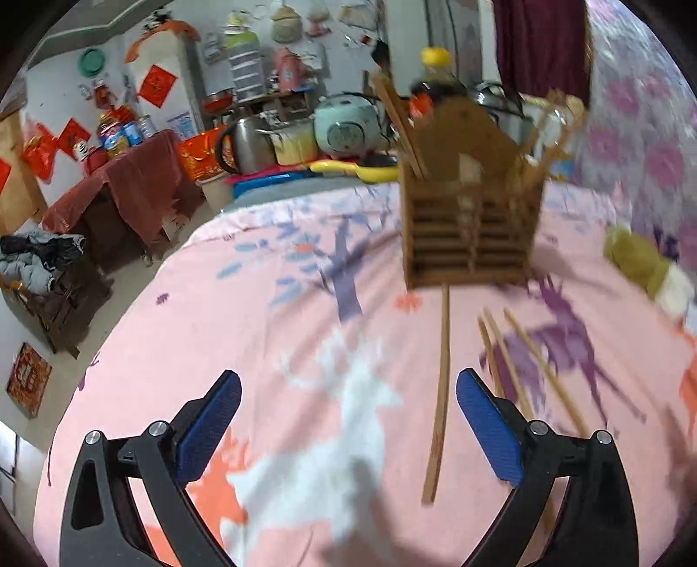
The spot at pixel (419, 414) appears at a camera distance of 17.6cm.
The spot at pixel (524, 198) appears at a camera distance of 20.5cm.
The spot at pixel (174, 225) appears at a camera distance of 161.3cm.
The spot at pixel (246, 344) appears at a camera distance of 24.2cm.
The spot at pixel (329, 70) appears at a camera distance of 162.7cm.
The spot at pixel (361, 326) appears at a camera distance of 24.7cm.
